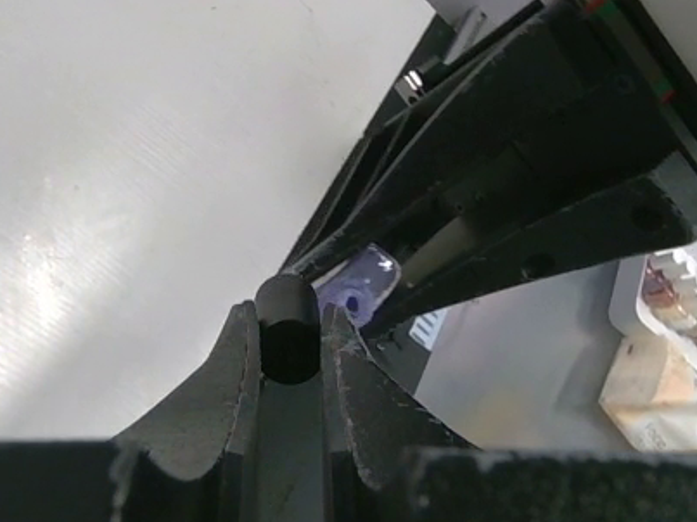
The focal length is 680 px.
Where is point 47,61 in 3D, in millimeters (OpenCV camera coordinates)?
(-228, -151, 494)

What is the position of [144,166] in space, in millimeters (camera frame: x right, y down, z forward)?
(-161, -74, 523)

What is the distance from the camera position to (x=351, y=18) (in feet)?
2.25

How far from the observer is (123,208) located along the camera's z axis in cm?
50.7

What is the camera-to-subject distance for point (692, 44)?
6.39 inches

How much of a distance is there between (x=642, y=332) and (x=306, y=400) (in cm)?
43.3

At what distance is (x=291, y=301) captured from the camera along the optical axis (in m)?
0.15

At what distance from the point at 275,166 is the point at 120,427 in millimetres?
254

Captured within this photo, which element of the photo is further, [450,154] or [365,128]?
[365,128]

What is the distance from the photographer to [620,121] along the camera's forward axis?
17.3 cm

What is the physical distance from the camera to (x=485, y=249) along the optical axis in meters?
0.20

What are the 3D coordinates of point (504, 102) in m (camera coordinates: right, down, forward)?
(0.040, -0.041, 0.178)

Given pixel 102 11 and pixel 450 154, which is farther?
pixel 102 11

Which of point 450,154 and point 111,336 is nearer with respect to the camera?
point 450,154

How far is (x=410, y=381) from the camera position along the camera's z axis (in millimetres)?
620

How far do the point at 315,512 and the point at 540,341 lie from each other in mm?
323

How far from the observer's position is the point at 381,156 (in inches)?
9.78

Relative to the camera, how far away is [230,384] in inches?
3.83

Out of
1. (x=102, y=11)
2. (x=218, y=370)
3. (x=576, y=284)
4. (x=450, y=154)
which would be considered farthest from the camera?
(x=576, y=284)

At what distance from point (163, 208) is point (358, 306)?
357 millimetres

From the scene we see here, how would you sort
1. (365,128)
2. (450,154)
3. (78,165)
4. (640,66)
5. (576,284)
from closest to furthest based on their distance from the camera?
(640,66) → (450,154) → (78,165) → (365,128) → (576,284)

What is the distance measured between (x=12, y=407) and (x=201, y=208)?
0.671 ft

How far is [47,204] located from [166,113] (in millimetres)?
127
